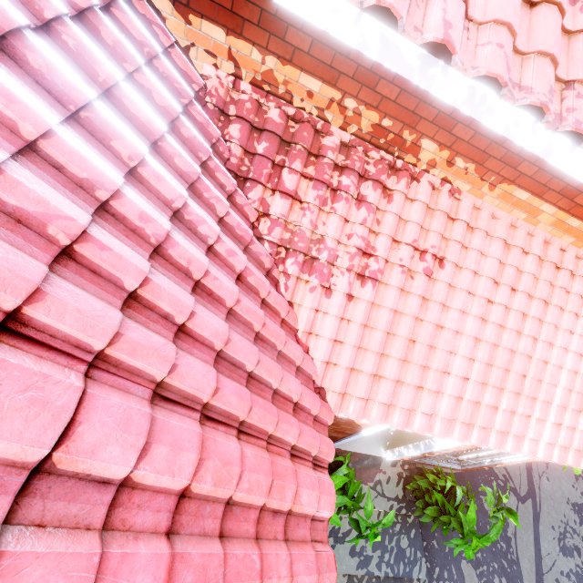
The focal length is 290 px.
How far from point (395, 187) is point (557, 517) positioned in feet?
34.8

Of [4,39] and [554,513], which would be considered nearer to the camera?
[4,39]

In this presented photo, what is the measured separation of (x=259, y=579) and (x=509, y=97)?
4.01 metres

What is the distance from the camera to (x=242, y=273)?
2.69m

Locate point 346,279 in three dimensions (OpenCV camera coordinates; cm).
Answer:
(65, -14, 343)

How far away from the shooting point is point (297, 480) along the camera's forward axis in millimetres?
2525

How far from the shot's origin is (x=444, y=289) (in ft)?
12.4

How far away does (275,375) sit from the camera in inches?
104

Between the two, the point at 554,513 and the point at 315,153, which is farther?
the point at 554,513

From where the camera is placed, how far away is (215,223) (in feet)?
8.16

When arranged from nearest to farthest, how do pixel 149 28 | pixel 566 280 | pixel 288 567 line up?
pixel 288 567
pixel 149 28
pixel 566 280

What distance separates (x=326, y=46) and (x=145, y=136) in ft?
6.38

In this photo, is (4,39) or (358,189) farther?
(358,189)

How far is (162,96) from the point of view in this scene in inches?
91.8

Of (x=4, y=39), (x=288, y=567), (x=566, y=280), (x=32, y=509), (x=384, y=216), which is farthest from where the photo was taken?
(x=566, y=280)

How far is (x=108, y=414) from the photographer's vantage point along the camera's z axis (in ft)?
4.47

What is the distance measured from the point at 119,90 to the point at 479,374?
4.95 m

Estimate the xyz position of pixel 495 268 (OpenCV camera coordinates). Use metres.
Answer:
(2.76, -0.32, 3.96)

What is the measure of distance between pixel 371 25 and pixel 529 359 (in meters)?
4.69

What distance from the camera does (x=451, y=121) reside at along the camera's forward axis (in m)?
3.17

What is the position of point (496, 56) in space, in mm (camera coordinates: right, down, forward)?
(1603, -1839, 2285)

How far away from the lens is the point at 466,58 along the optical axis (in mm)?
2314

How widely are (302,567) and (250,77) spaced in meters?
4.44
